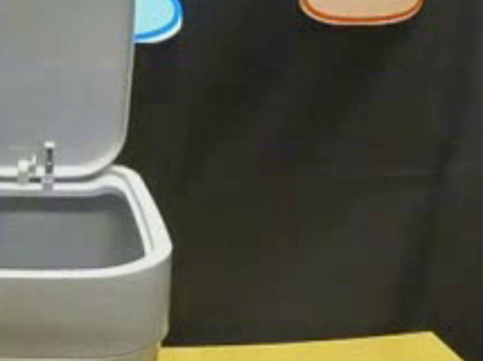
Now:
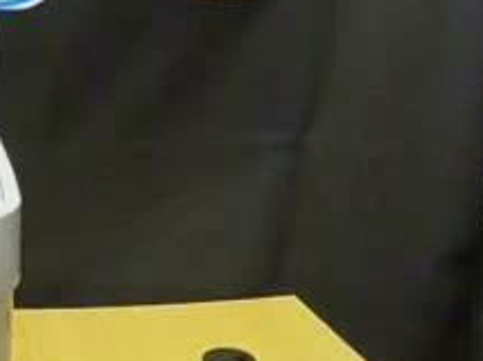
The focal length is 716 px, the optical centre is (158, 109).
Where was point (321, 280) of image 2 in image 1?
[460, 316]
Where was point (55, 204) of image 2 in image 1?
[196, 244]
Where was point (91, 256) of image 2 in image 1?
[229, 295]
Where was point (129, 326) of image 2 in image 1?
out of view
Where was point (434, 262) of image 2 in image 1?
out of view
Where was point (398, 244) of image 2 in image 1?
out of view
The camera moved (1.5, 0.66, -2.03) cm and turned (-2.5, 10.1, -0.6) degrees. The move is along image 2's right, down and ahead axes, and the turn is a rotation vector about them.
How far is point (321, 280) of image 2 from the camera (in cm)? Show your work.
Match in image 1: (460, 316)
Lens distortion: too large to triangulate
Depth by eye: about 87.8 cm
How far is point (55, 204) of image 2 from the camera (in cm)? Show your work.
Match in image 1: (196, 244)
Lens distortion: too large to triangulate
Depth by eye: about 77.0 cm
